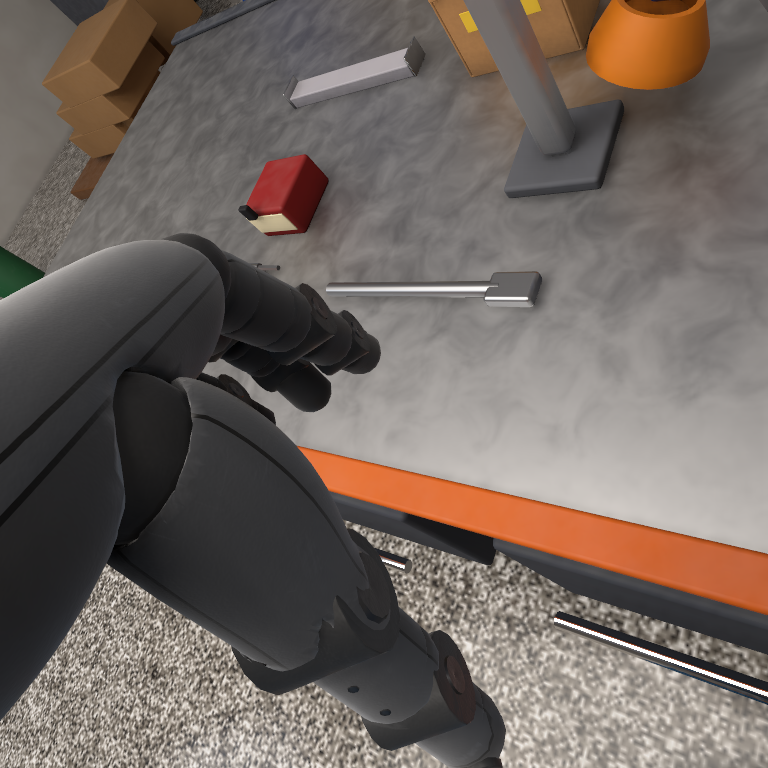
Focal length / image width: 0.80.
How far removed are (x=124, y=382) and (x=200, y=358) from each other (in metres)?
0.026

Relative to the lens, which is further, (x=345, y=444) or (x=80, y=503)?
(x=345, y=444)

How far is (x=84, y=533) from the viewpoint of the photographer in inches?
2.68

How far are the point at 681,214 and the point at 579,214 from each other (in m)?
0.102

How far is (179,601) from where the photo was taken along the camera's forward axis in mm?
90

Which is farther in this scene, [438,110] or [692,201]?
[438,110]

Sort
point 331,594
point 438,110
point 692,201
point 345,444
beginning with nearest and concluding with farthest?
point 331,594, point 692,201, point 345,444, point 438,110

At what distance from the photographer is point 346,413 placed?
0.708 m

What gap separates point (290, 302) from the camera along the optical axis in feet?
0.519

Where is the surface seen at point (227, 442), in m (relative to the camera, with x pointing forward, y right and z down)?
(0.087, -0.022, 0.008)

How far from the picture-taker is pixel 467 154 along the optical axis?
2.585ft

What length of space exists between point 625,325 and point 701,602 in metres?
0.256

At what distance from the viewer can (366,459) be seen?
0.662m

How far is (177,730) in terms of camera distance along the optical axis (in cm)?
172.8

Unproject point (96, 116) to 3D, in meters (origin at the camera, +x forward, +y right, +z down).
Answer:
(3.442, -1.599, -1.488)

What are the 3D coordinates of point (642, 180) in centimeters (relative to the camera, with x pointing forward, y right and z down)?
(62.2, 26.0, -20.5)

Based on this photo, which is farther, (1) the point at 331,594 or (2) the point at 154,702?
(2) the point at 154,702

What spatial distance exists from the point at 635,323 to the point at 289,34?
1.040 m

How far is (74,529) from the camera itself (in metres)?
0.067

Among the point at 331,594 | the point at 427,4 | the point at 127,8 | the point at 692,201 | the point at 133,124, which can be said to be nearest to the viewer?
the point at 331,594

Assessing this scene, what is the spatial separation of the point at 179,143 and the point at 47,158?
13.643 ft

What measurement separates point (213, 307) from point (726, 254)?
54.8 cm

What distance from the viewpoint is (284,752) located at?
1518mm
